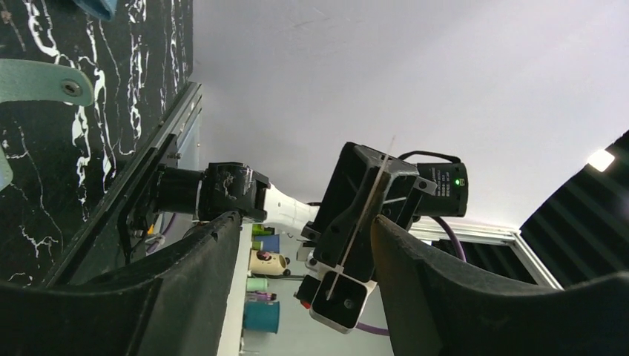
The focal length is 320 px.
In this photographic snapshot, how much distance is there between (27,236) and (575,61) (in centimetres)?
87.1

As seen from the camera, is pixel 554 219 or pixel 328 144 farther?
pixel 554 219

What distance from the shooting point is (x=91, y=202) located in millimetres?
276

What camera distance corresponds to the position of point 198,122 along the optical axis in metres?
0.679

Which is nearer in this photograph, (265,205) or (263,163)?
(265,205)

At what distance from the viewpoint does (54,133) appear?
0.700 ft

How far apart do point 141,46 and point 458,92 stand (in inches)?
23.25

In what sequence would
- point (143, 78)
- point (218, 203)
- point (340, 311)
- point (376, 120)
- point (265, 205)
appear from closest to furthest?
point (340, 311) → point (143, 78) → point (218, 203) → point (265, 205) → point (376, 120)

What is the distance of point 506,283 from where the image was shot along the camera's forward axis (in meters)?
0.068

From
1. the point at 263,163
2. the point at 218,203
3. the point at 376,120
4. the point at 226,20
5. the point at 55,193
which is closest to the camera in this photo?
the point at 55,193

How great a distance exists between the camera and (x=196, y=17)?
22.00 inches

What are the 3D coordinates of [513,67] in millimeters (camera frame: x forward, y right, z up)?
(634, 410, 228)

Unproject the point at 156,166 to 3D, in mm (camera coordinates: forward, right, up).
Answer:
(425, -203, 19)

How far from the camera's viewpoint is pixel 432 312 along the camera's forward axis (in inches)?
2.97

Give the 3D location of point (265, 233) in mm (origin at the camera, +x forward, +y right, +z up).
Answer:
(3317, -449, -538)

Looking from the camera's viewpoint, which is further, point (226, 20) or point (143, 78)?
point (226, 20)

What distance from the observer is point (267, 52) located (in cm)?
60.3

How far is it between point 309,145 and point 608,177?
219.6 cm

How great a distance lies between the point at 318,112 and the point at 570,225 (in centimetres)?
230.4

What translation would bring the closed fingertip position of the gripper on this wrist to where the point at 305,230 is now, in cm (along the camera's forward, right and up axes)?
(13.5, 0.0, -2.6)

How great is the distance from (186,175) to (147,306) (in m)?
0.392

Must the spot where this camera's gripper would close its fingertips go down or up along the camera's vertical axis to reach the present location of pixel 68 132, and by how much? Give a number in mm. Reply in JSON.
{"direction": "up", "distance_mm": 53}

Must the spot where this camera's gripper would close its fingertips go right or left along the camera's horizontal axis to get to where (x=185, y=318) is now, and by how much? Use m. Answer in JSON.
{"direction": "left", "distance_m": 0.031}

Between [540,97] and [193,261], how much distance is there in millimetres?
812

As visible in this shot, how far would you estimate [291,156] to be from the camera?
756 mm

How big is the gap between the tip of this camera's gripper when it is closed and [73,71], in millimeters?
141

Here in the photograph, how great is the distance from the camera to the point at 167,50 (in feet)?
1.395
